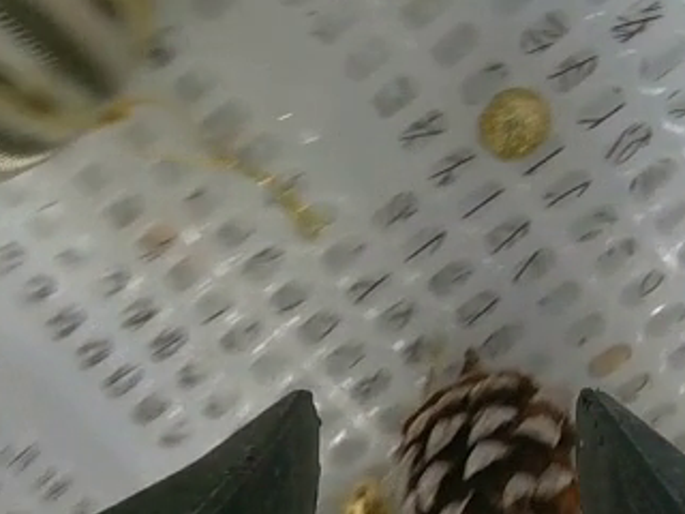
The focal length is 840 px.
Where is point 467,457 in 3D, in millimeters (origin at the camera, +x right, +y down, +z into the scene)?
(26, 41, 168)

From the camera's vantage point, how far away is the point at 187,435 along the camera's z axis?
0.694 ft

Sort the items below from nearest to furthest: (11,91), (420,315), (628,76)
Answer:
1. (11,91)
2. (628,76)
3. (420,315)

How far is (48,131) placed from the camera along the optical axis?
5.38 inches

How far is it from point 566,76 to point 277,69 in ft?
0.198

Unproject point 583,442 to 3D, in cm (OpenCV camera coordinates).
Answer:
(4.0, 3.1, 13.5)

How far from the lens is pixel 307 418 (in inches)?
5.60

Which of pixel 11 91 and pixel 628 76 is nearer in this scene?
pixel 11 91

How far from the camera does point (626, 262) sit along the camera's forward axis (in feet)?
0.590

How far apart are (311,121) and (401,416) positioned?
0.230ft

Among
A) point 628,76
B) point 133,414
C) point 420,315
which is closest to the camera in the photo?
point 628,76

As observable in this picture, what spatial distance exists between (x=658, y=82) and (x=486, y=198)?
0.043 meters

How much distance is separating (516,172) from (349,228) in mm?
39

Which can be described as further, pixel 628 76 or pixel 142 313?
pixel 142 313

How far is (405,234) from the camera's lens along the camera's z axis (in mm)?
187

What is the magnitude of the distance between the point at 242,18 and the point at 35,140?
0.059 m

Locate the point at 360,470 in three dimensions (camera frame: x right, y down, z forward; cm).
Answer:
(0.5, 5.3, 20.6)

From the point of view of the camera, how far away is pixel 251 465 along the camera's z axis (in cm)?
10.7

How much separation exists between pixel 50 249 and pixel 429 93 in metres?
0.094

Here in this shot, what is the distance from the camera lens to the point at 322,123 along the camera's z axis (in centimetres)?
18.3

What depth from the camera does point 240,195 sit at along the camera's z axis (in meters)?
0.191

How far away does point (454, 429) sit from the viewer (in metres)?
0.172

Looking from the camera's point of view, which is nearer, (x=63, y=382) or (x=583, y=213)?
(x=583, y=213)
